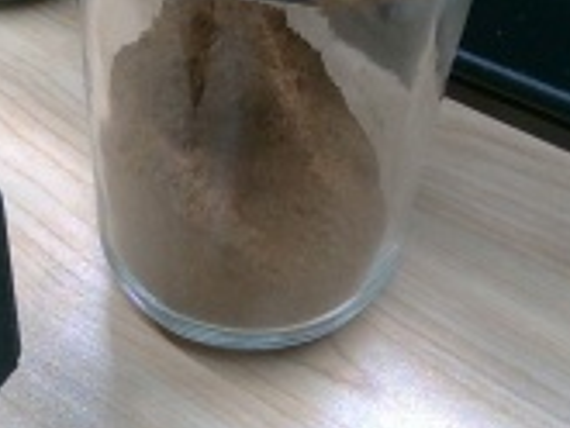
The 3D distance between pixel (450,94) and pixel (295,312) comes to 11 centimetres.
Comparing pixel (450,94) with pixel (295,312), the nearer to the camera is pixel (295,312).
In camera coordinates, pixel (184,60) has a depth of 10 centimetres.
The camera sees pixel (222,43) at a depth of 9 centimetres.
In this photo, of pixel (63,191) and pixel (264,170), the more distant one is pixel (63,191).
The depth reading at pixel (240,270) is 12 centimetres.
